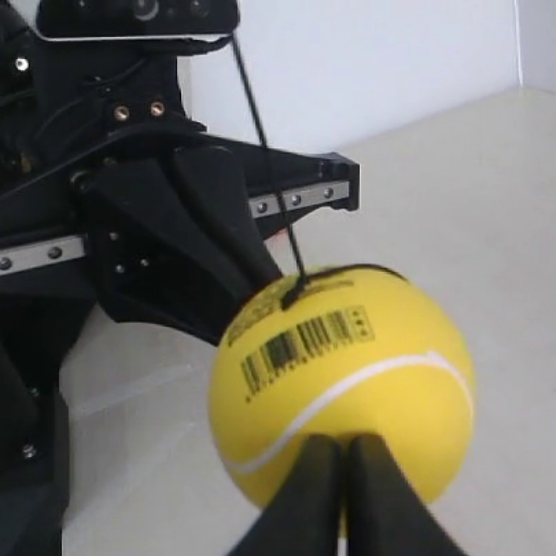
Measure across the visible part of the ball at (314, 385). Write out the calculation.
True span ≈ 5.1 cm
Opposite edges: (208, 388), (473, 382)
Span in pixels = √((473 - 208)² + (388 - 382)²) = 265 px
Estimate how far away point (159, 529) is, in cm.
38.0
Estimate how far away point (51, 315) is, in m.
0.56
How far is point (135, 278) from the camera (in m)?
0.22
